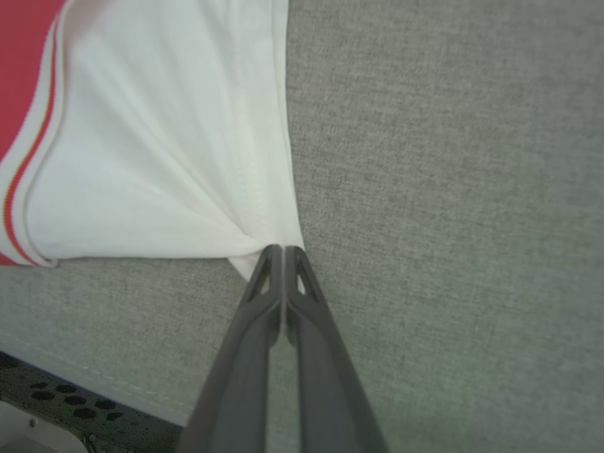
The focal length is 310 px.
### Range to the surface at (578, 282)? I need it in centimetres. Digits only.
11.2

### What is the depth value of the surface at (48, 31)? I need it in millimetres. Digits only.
109

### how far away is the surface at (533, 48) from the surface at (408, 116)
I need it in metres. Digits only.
0.049

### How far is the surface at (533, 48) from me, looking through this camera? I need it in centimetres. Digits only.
11.3

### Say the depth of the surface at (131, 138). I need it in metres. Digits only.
0.111

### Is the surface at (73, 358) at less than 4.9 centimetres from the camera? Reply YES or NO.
NO

